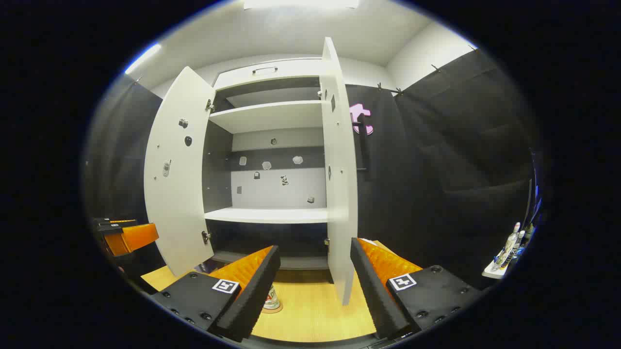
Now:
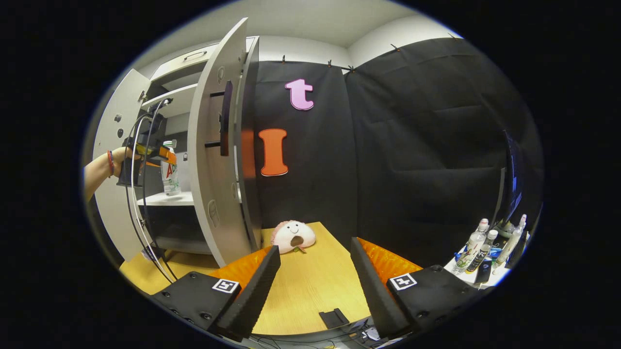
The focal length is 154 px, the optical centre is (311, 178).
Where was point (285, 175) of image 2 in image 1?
hidden
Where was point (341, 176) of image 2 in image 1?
[400, 197]
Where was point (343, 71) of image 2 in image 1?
[393, 94]
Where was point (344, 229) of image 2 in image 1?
[398, 247]
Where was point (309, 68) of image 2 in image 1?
[363, 92]
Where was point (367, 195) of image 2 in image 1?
[421, 214]
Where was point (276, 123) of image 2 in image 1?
hidden
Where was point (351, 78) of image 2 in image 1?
[401, 101]
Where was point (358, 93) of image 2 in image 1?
[410, 117]
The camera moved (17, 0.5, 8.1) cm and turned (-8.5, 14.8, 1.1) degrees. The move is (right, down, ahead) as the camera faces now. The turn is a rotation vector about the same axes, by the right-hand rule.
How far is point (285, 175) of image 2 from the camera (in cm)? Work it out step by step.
In image 1: hidden, so can't triangulate
Depth: about 94.3 cm
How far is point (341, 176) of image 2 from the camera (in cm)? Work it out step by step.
In image 1: (400, 197)
Lens distortion: too large to triangulate
Depth: about 106.5 cm
